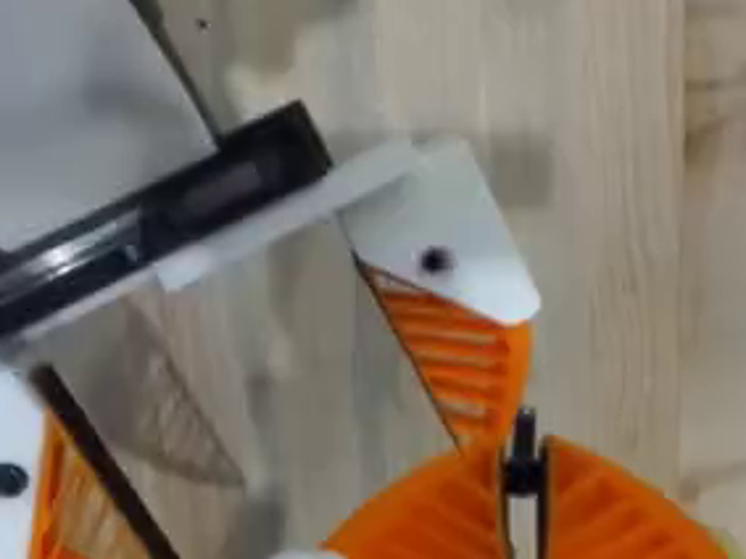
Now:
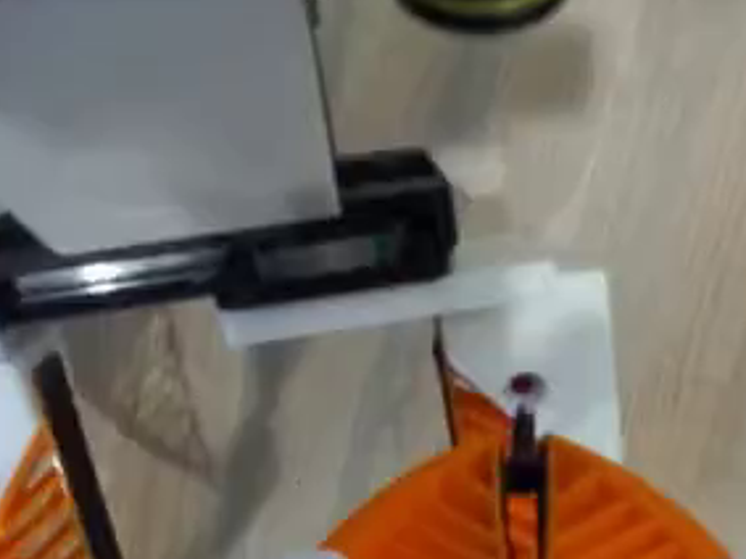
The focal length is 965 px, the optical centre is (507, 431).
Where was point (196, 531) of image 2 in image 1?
[246, 537]
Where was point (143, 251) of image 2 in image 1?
[75, 230]
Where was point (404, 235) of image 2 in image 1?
[280, 157]
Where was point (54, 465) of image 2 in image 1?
[71, 451]
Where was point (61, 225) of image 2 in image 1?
out of view
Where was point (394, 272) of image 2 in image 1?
[280, 189]
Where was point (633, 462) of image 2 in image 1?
[615, 356]
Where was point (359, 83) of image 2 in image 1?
[256, 92]
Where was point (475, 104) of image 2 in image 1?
[362, 77]
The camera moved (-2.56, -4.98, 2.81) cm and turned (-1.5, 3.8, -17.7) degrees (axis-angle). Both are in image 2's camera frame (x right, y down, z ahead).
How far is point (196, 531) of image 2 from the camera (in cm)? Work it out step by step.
Same point in image 1: (246, 537)
Lens distortion: small
With the camera's turn undone = (246, 537) rotated by (1.5, -3.8, 17.7) degrees = (161, 418)
Parallax in y = 418 - 531 = -113 px
Pixels from centre = 418 - 431 = -13 px
Depth = (focal length * move down - pixels from centre * move ahead) / parallax = (965 * (-4.98) - (-13) * 2.81) / (-113) = (-4805.7 - (-36.53)) / (-113) = -4769.17 / (-113) = 42.2 cm
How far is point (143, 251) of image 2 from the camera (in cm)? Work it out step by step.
Same point in image 1: (75, 230)
Lens distortion: small
With the camera's turn undone = (75, 230) rotated by (1.5, -3.8, 17.7) degrees = (83, 60)
Parallax in y = 60 - 251 = -191 px
Pixels from centre = 60 - 431 = -371 px
Depth = (focal length * move down - pixels from centre * move ahead) / parallax = (965 * (-4.98) - (-371) * 2.81) / (-191) = (-4805.7 - (-1042.51)) / (-191) = -3763.19 / (-191) = 19.7 cm
